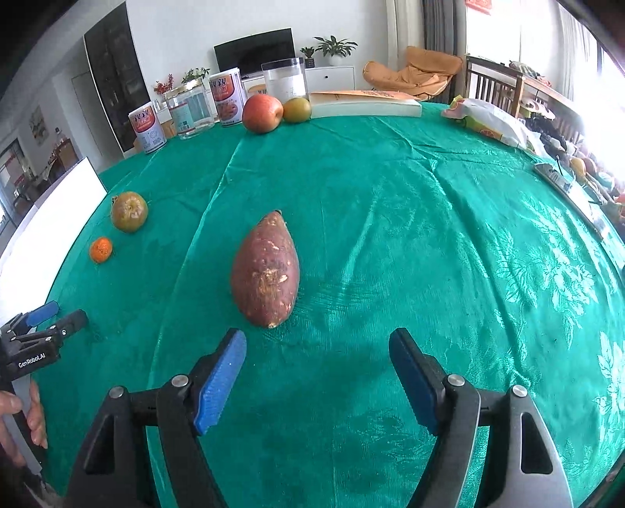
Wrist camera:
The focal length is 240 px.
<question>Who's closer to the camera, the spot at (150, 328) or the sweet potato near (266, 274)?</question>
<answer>the sweet potato near (266, 274)</answer>
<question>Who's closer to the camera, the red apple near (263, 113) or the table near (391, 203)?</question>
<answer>the table</answer>
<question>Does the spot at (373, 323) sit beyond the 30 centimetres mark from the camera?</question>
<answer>no</answer>
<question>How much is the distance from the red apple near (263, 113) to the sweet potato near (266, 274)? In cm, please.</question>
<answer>roughly 29.7 centimetres</answer>
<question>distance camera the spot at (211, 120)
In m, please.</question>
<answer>roughly 0.420 metres</answer>
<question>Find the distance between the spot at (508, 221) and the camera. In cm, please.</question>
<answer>roughly 17.1 centimetres</answer>
